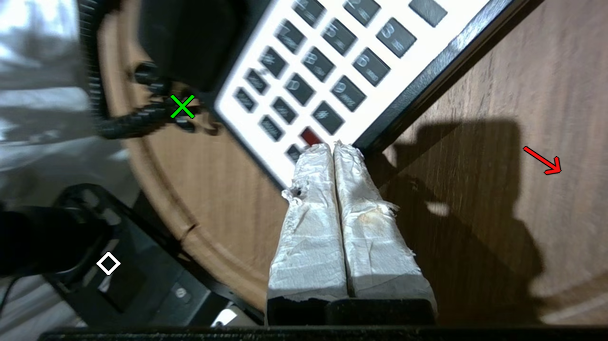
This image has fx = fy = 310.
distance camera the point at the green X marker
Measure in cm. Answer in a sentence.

Relative to the camera, the point at the green X marker sits at a depth of 19.8 centimetres.

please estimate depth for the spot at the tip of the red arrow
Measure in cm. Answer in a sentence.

Seen from the camera, the spot at the tip of the red arrow lies at a depth of 14.6 centimetres.

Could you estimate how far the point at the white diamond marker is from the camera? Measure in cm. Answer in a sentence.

Looking through the camera, the point at the white diamond marker is about 42.9 centimetres away.

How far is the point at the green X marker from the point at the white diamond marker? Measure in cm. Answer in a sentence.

The direct distance between the point at the green X marker and the point at the white diamond marker works out to 35.1 centimetres.

